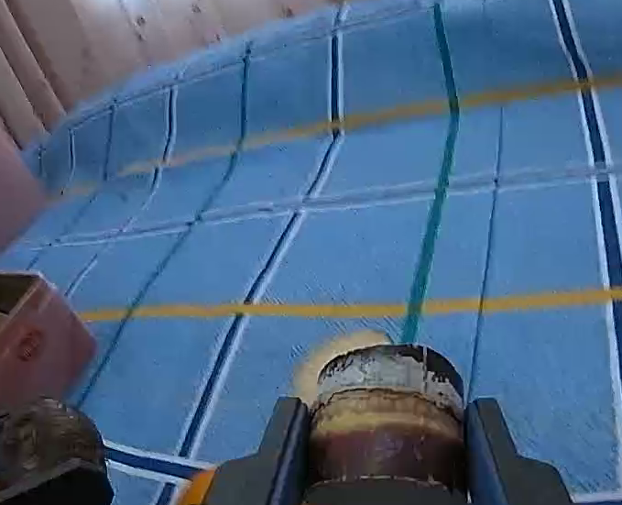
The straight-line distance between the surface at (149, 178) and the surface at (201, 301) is 196 mm.
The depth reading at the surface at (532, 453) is 139 mm.
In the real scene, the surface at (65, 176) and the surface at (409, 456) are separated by 521 mm, point to point.
